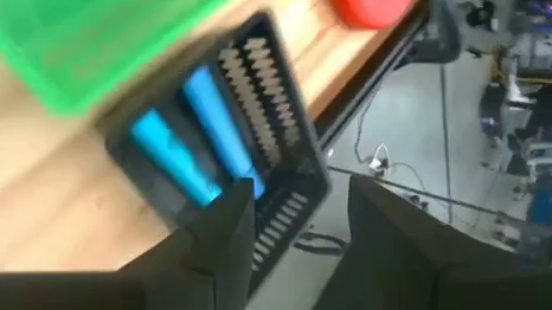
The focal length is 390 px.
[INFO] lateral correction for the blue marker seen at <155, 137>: Left.
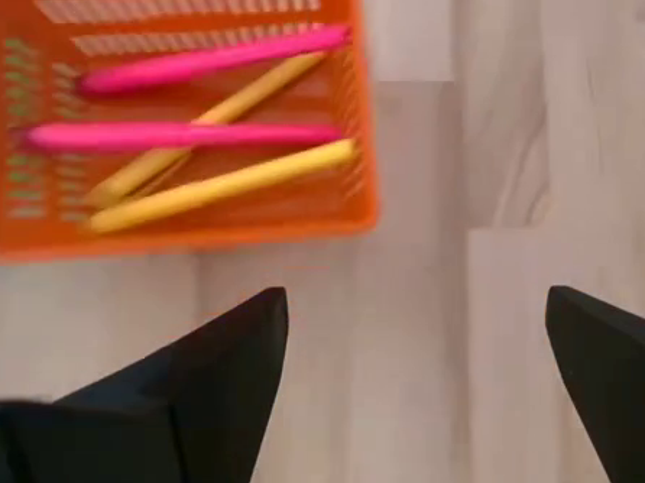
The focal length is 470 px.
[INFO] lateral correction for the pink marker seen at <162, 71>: Left.
